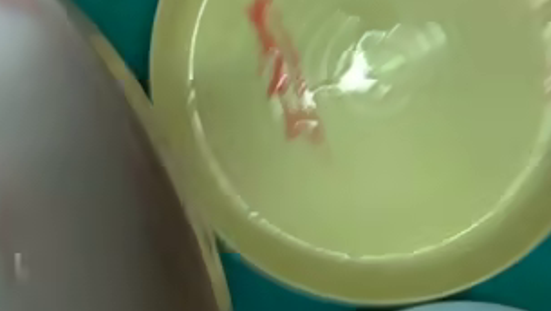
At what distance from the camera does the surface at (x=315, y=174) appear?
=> 24.7 cm
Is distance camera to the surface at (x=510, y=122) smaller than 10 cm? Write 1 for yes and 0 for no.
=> 0
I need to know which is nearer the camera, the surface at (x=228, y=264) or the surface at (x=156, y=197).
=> The surface at (x=156, y=197)
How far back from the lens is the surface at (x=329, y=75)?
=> 24.8 cm
